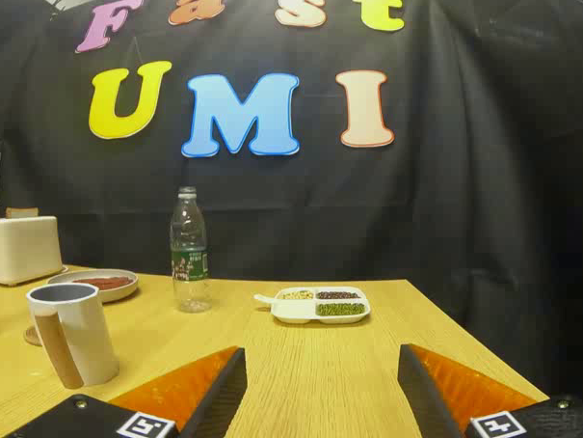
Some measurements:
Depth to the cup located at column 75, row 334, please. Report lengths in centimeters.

The cup located at column 75, row 334 sits about 21.8 centimeters away.

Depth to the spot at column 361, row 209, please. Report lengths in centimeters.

Depth: 87.7 centimeters.

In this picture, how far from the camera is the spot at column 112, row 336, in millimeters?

348 millimeters, roughly.

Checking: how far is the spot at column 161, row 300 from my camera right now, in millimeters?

533 millimeters from the camera.

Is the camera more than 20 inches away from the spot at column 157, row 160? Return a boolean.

true

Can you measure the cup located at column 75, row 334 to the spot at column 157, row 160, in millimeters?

They're about 773 millimeters apart.

